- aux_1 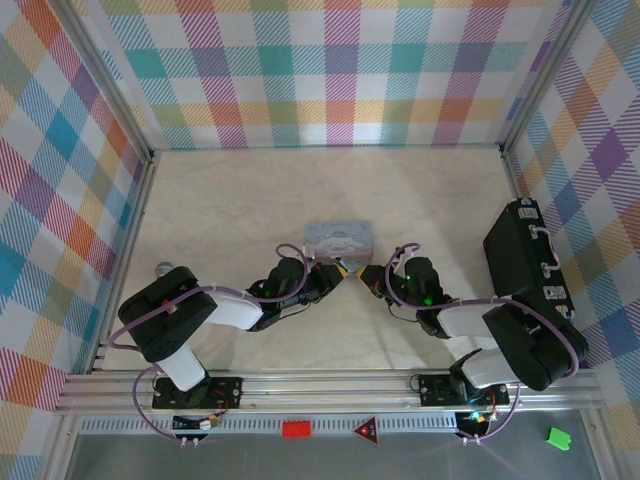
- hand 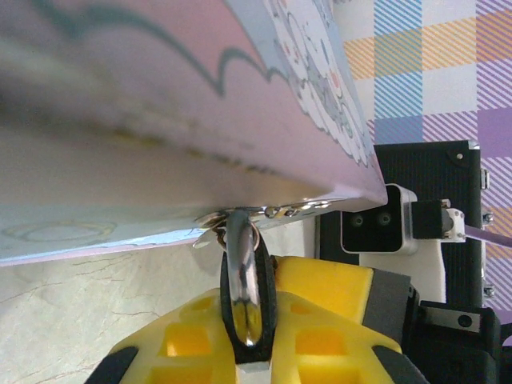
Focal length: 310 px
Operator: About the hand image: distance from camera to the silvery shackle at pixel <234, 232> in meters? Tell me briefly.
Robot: Close to 0.071 m.
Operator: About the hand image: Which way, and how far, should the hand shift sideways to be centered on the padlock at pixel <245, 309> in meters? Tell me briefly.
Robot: 0.003 m left, more or less.
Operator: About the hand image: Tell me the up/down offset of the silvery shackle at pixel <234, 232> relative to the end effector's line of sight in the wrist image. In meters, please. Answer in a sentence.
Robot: The silvery shackle at pixel <234, 232> is 0.033 m up.
